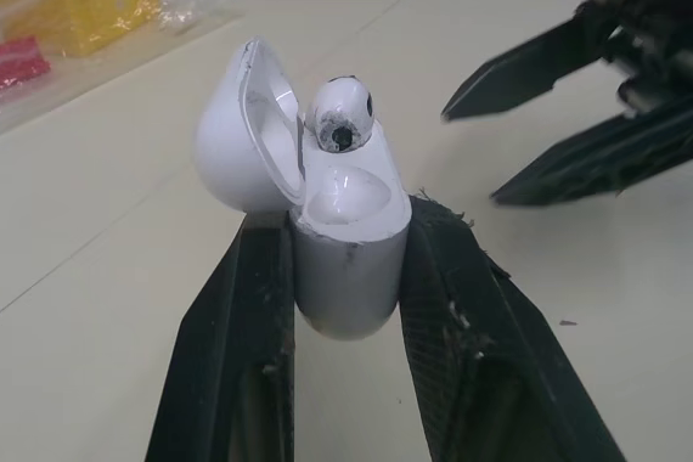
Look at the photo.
Give the position of the lid in the camera frame (x right, y down, z forward), in centimeters. -> (-0.8, -0.5, 7.3)
Taking the camera as the origin, where is the earbud? Express it as x, y, z in centimeters along x right, y down, z forward. -> (0.7, -1.0, 9.0)
